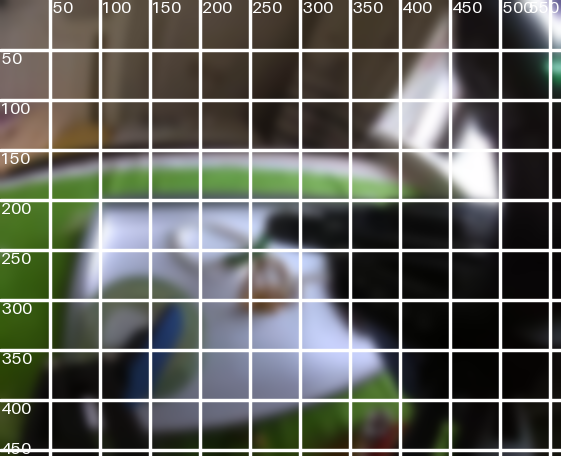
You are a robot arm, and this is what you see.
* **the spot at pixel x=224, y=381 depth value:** 0.12 metres
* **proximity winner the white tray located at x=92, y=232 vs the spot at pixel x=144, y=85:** the white tray located at x=92, y=232
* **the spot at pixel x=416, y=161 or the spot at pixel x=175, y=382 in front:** the spot at pixel x=175, y=382
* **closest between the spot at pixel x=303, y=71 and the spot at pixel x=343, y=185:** the spot at pixel x=343, y=185
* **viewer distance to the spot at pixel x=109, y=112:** 0.67 metres
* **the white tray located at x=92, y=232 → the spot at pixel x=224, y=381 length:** 0.14 metres
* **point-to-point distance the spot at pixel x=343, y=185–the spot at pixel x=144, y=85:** 0.87 metres
